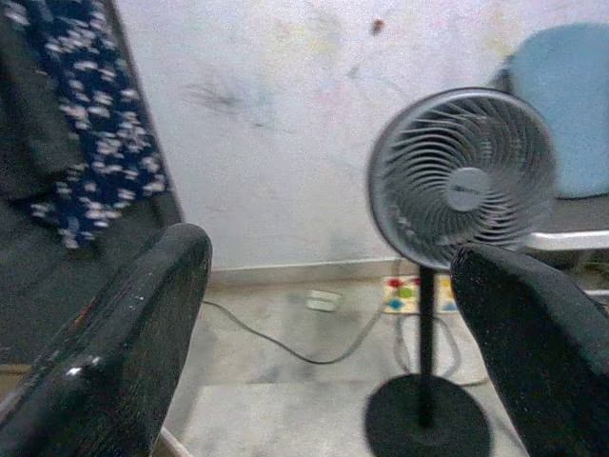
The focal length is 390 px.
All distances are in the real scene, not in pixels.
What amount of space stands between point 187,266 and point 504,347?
68 mm

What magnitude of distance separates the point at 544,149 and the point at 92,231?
0.86 m

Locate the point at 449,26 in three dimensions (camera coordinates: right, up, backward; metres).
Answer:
(0.392, 0.551, -1.042)

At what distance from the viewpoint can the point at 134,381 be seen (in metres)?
0.06

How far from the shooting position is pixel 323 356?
112.3cm

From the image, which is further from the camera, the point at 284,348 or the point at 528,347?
the point at 284,348

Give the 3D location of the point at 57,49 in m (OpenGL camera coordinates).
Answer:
(-0.514, 0.374, -0.800)

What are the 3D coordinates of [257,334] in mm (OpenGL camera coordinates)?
(-153, -337, -1229)

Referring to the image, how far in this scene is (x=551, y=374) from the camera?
65mm

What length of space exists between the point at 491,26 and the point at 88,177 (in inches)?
42.81

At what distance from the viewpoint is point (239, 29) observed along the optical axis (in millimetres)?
1082

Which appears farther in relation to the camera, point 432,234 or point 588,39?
point 588,39

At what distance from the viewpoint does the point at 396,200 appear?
0.54m

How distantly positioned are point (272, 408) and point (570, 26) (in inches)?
48.25

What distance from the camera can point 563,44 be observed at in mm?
959

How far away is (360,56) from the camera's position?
109.5cm

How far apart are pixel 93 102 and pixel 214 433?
85.0 cm

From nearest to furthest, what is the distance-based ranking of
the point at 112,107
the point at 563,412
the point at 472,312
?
the point at 563,412 < the point at 472,312 < the point at 112,107

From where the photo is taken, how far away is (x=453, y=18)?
1033mm

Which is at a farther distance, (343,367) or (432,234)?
(343,367)

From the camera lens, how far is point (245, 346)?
119.6 cm

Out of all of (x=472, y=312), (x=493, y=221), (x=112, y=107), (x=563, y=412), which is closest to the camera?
(x=563, y=412)

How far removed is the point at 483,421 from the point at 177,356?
1.00 meters
